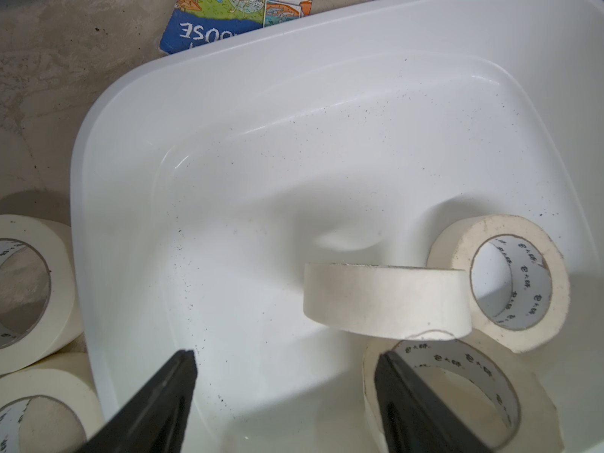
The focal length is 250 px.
### The cream masking-tape roll seen at 475,357 left of the gripper? (Y/N)
N

### Is the cream masking-tape roll seen at 475,357 beyond where the jaws end up after a 30 mm advance along their pointing direction? (Y/N)
Y

### Which way, and how far, should the hand shift sideways to be centered on the art tape roll seen at 2,353?
left: 217 mm

